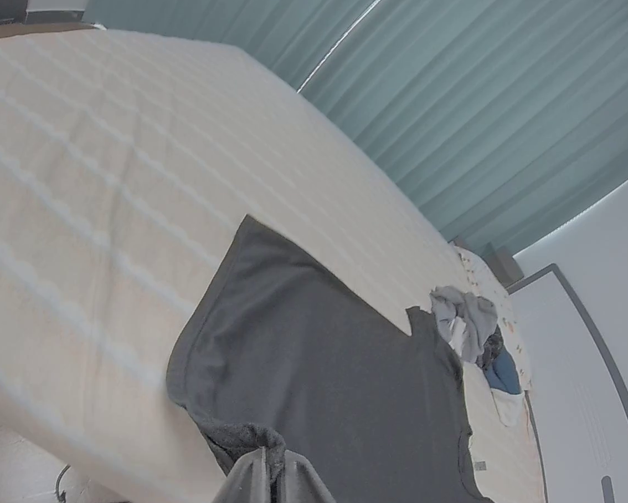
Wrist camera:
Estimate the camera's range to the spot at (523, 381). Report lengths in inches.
Close to 42.7 in.

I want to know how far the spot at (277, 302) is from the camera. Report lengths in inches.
13.5 in or so.

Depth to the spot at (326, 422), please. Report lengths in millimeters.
284 mm.

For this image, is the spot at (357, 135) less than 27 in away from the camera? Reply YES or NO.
NO

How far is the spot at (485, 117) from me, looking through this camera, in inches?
I'd say 57.9 in.

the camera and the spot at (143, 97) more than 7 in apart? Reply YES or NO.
YES

